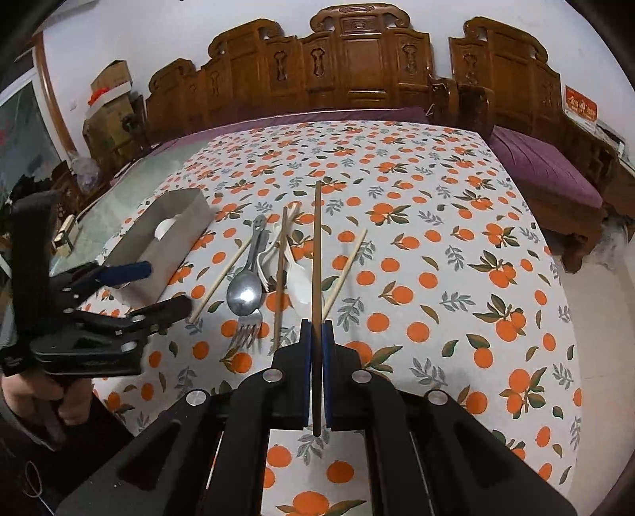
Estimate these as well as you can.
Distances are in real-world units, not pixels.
Query: Next, the distance between pixel x=430, y=105 and pixel x=124, y=329.
Result: 1.324m
Query: Pixel x=203, y=229 and pixel x=247, y=116: distance?
Result: 1.282m
Query: Does pixel x=247, y=116 lie beyond 0.9m of the camera?
Result: yes
